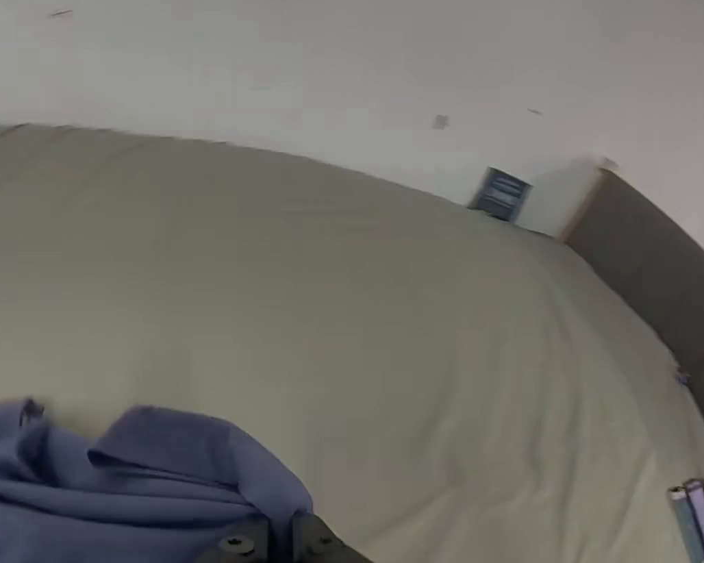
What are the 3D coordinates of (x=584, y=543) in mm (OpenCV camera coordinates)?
(287, 278, 332)

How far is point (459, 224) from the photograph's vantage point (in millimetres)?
931

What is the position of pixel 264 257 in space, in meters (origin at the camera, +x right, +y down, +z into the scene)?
(-0.111, -0.032, 0.495)

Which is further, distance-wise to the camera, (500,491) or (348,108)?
(348,108)

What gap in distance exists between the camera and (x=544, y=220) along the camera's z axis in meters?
1.273

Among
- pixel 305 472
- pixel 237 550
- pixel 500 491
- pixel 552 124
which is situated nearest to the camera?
pixel 237 550

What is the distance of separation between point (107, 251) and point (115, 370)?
7.05 inches

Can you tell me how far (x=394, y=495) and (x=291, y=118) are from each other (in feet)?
2.808

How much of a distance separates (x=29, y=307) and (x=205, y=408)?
20.5cm

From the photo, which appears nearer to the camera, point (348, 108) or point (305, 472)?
point (305, 472)

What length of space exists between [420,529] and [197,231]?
436mm

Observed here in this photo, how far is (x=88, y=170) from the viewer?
52.7cm

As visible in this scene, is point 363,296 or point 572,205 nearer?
point 363,296

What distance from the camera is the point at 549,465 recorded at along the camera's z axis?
0.405 metres

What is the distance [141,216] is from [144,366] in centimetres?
26.6

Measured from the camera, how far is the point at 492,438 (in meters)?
0.400

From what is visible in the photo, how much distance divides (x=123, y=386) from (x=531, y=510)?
0.421 meters

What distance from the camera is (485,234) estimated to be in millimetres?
962

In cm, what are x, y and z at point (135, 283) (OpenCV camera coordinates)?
(-22.4, -0.4, 36.6)

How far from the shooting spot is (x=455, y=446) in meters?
0.367

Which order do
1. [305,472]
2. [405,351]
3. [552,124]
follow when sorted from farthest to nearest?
[552,124] → [405,351] → [305,472]

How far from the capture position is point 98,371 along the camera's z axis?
26.8 cm

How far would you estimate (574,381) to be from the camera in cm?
58.0
